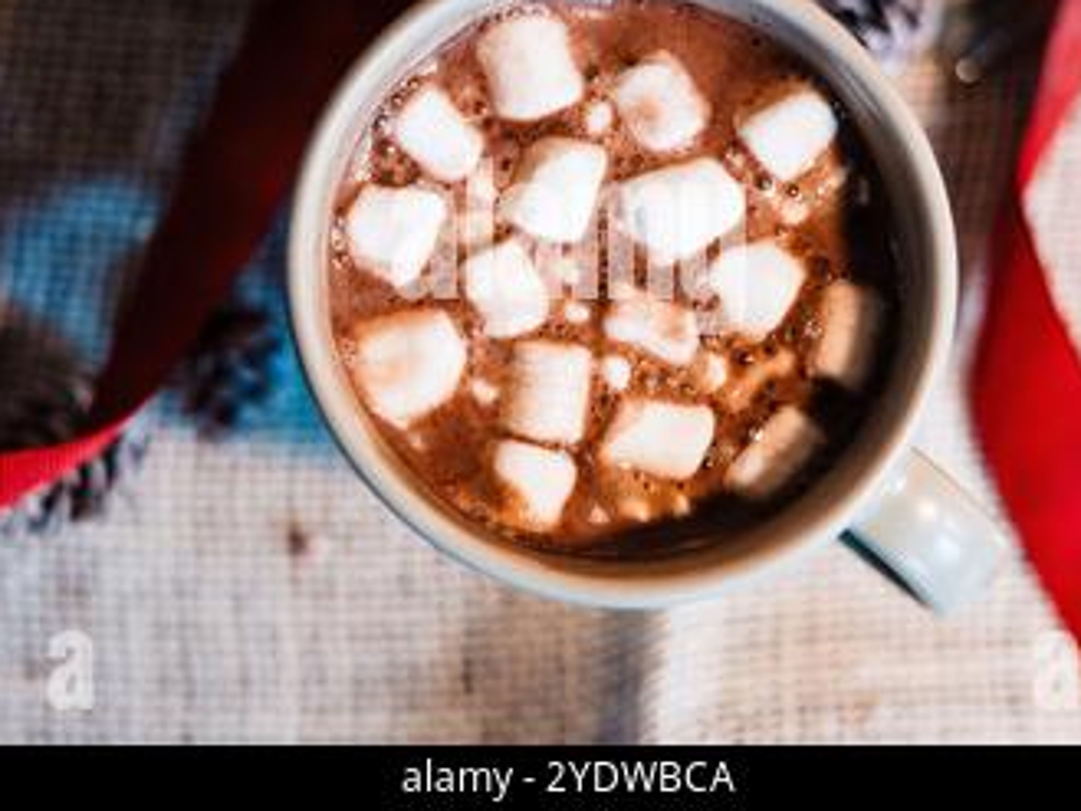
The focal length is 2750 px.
**Tell me the distance from the camera to the white mug.
1. 9.9 inches
2. 14.7 inches**
2.

**Tell me the distance from the camera to the mug handle.
1. 8.5 inches
2. 14.9 inches
3. 26.1 inches
4. 4.9 inches**
2.

**Tell me the distance from the camera to the pine cone at [77, 484].
1. 16.7 inches
2. 33.5 inches
3. 67.3 inches**
1.

